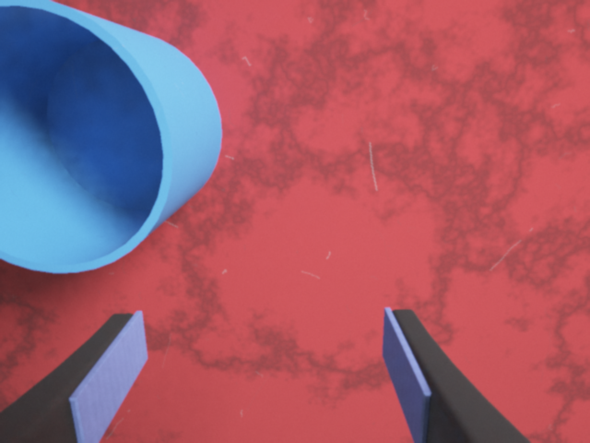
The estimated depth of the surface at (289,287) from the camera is 23.3 cm.
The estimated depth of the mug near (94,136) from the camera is 20.7 cm.
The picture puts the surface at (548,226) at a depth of 21.6 cm.
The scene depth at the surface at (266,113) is 20.4 cm.
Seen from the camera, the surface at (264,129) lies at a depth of 20.7 cm.
